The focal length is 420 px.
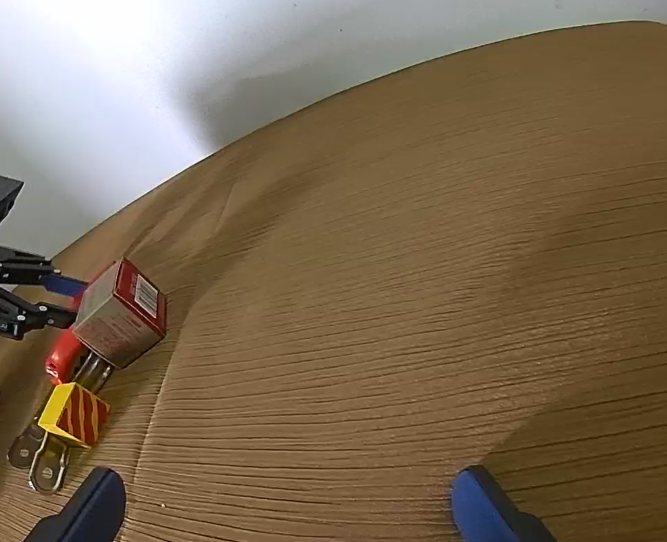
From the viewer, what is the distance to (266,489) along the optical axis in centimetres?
12.5

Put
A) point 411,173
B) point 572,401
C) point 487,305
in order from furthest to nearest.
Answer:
point 411,173 → point 487,305 → point 572,401

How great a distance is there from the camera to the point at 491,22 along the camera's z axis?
0.355 meters

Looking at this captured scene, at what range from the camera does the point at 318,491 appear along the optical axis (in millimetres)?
116

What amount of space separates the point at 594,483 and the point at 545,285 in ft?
0.218

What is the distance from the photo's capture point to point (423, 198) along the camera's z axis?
0.640 ft

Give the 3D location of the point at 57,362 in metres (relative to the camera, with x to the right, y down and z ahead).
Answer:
(-0.174, 0.052, 0.219)

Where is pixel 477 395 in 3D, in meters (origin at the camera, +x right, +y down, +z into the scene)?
(0.043, 0.035, 0.116)

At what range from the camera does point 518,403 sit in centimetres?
10.7

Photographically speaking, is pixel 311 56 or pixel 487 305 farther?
pixel 311 56

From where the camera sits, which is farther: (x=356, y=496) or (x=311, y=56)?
(x=311, y=56)

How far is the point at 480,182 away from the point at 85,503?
7.47 inches

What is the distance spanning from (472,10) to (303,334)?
384 mm

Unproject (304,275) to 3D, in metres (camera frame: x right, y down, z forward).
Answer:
(-0.014, 0.002, 0.196)

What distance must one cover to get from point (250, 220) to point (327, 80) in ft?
0.806

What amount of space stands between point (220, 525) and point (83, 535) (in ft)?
0.232

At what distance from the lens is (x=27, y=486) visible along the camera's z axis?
19.4cm

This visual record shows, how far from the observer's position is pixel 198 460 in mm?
148

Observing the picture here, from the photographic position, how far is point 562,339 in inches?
4.41

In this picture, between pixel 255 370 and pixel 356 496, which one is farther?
pixel 255 370

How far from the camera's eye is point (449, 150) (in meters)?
0.215

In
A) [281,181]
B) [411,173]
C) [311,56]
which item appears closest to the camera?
[411,173]

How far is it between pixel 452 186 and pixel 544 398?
11.5 centimetres
